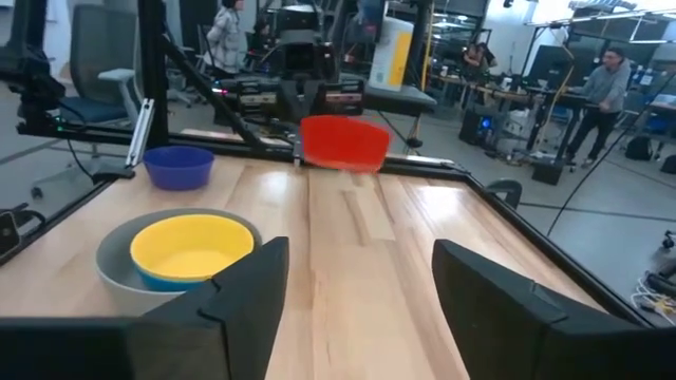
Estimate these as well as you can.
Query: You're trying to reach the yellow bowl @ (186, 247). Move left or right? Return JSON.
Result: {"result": "left"}
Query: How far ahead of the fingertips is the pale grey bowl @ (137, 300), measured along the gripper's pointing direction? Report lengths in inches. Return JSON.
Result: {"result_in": 5.0}
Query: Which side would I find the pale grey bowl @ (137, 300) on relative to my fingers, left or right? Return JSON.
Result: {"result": "left"}
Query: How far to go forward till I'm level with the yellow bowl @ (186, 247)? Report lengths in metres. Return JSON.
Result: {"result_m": 0.247}
